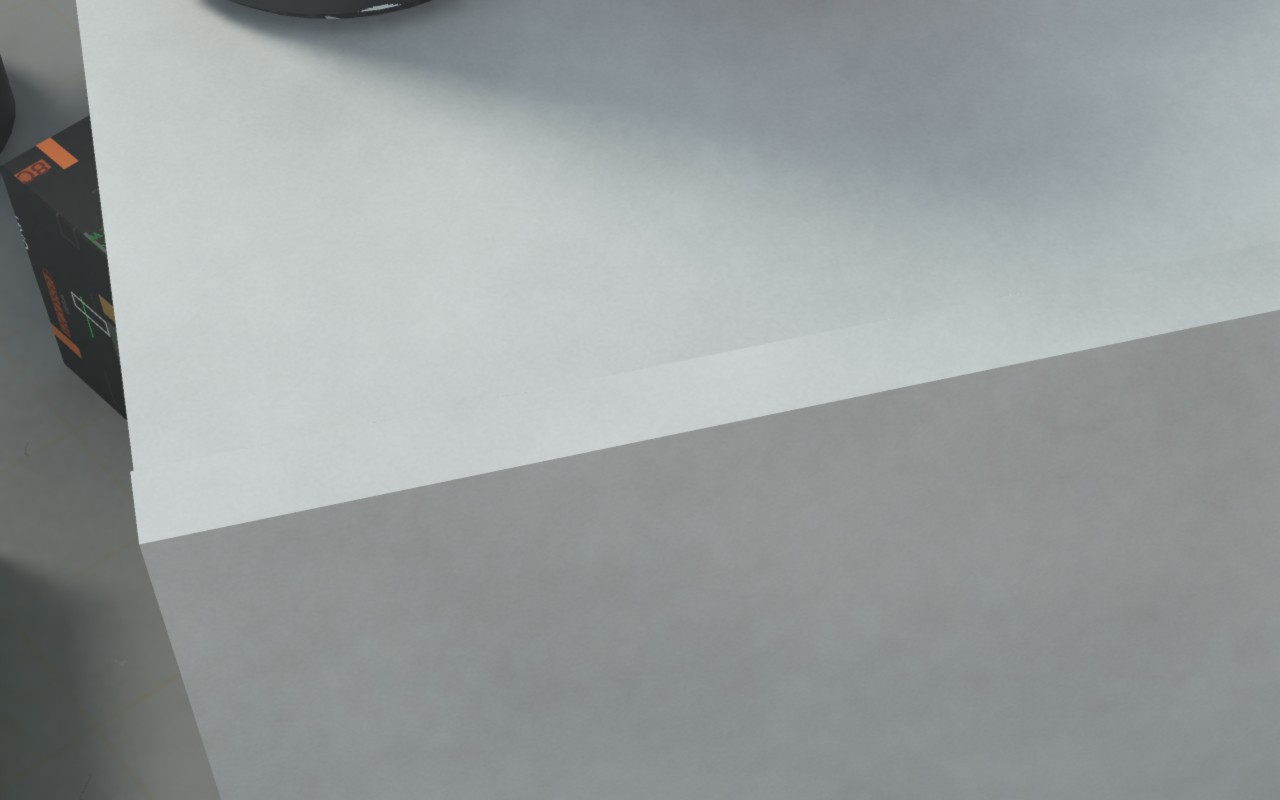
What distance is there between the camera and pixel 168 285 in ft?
1.251

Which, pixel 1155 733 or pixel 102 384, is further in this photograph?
pixel 102 384

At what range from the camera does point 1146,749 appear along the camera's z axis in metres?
0.474

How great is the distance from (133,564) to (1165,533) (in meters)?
0.390

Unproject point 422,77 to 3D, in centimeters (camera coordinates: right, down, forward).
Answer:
(-4.2, -6.2, 41.7)

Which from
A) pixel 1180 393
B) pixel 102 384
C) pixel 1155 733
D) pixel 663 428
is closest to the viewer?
pixel 663 428

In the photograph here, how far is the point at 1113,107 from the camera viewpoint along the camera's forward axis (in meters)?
0.407

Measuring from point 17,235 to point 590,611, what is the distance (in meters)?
0.482

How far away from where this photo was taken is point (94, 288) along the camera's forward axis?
68.5cm

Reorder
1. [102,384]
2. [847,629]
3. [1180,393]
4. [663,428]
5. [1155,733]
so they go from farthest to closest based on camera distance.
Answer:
[102,384] > [1155,733] > [847,629] > [1180,393] > [663,428]

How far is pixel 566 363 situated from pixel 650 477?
24mm

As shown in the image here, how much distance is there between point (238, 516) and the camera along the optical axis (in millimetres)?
346

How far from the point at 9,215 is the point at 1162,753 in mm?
505

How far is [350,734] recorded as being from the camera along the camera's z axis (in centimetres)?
39.5

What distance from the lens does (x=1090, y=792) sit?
482mm

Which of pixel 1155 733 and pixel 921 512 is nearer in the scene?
pixel 921 512

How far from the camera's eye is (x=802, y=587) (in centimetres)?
39.6

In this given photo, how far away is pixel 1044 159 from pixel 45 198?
382 mm

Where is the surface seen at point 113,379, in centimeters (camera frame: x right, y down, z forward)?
(-17.6, -0.7, 72.4)

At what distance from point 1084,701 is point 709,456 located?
0.133 m

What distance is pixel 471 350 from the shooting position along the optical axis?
14.54 inches

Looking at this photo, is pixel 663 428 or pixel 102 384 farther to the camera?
pixel 102 384

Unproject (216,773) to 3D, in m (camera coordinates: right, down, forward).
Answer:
(-0.077, 0.068, 0.394)
